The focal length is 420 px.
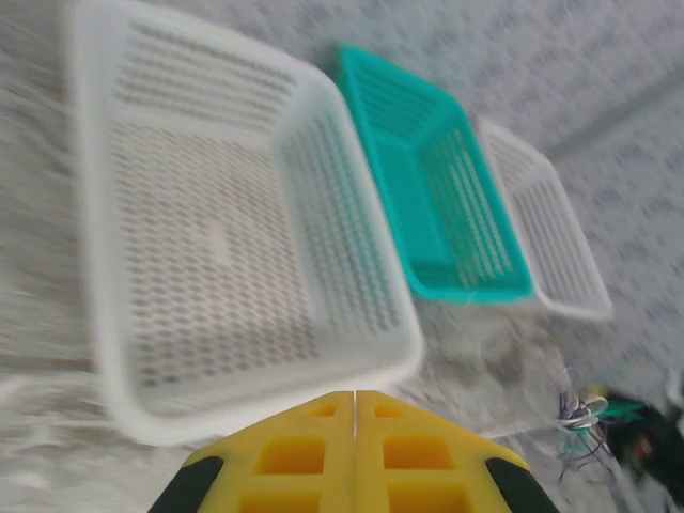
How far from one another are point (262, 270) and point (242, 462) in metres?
0.377

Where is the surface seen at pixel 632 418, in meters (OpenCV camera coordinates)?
(0.313, 0.177, 0.456)

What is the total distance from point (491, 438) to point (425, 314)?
0.184m

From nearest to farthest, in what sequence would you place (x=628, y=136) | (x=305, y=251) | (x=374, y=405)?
1. (x=374, y=405)
2. (x=305, y=251)
3. (x=628, y=136)

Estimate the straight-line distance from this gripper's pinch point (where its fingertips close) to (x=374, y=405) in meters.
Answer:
0.013

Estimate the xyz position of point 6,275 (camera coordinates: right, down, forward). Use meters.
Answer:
(-0.247, 0.013, 0.301)

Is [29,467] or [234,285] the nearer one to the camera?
[29,467]

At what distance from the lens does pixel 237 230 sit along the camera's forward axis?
1.424ft

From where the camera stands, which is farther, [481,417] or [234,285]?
[481,417]

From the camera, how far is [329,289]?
0.444m

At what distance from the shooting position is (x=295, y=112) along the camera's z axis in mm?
488

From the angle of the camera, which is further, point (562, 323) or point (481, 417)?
point (562, 323)

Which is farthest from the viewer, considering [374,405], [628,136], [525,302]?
[628,136]

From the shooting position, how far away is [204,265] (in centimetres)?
39.5

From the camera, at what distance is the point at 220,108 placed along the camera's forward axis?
1.497 ft

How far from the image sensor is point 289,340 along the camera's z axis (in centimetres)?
41.7

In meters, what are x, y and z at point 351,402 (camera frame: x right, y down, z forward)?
(0.001, 0.029, 0.083)

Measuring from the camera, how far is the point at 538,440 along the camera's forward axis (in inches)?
24.22

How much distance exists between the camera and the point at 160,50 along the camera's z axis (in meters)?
0.382

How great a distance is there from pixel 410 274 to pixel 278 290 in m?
0.137

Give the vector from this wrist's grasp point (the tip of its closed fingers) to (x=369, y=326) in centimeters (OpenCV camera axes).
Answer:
(2.0, 3.3, 31.8)

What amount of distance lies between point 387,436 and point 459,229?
0.610 metres

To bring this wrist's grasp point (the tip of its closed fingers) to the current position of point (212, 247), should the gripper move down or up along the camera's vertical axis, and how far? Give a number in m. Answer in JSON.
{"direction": "up", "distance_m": 0.045}

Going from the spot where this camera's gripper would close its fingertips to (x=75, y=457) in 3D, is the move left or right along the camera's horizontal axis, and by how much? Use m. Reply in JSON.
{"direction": "left", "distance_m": 0.186}

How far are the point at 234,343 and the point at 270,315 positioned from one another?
49mm

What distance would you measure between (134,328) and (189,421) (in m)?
0.131

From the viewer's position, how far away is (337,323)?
0.434 m
